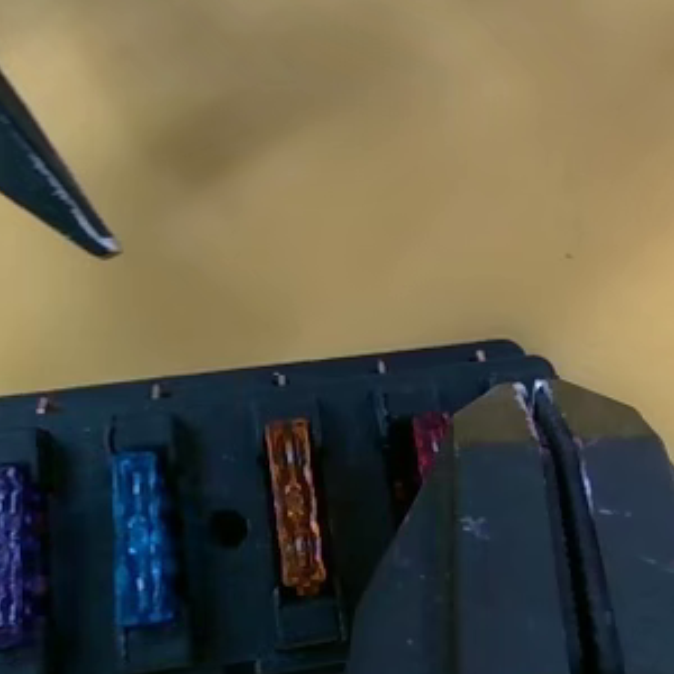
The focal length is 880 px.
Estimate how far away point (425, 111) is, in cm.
16.0
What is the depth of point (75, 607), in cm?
10.4
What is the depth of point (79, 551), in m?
0.107
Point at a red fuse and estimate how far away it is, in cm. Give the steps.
Location: (286, 439)
Edges: (285, 420), (306, 594)
Size in the image = √((306 − 285)² + (594 − 420)²) = 175 px
Real size ≈ 2.2 cm
Depth = focal length × real size / size in the image = 880 × 2.2 / 175 = 11.1 cm
